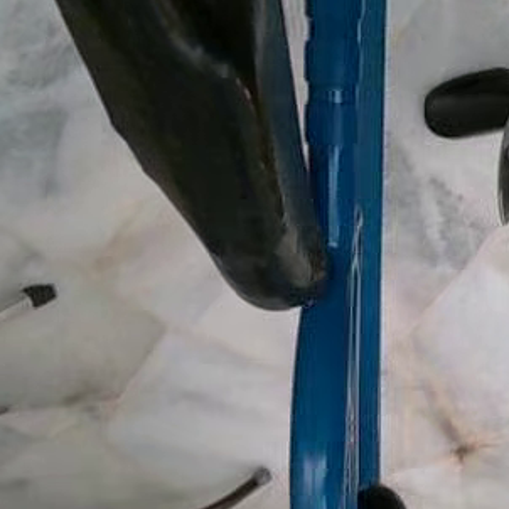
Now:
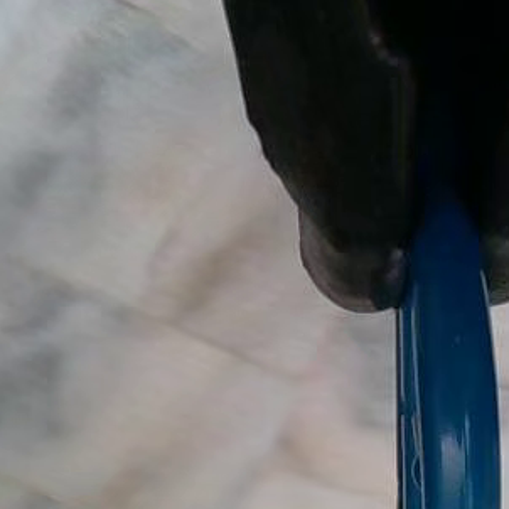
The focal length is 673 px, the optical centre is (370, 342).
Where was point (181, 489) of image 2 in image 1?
[164, 267]
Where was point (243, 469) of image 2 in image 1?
hidden
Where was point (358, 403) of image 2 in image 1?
hidden
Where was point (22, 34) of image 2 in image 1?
out of view
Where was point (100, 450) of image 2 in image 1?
[92, 217]
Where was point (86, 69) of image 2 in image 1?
out of view
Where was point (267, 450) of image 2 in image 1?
hidden
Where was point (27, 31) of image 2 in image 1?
out of view
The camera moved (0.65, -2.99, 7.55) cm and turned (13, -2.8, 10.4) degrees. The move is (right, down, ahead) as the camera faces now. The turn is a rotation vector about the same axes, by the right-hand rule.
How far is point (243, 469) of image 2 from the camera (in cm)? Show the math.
In image 1: hidden, so can't triangulate
Depth ≈ 80.5 cm
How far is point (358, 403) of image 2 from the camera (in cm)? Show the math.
In image 1: hidden, so can't triangulate
Depth ≈ 77.1 cm
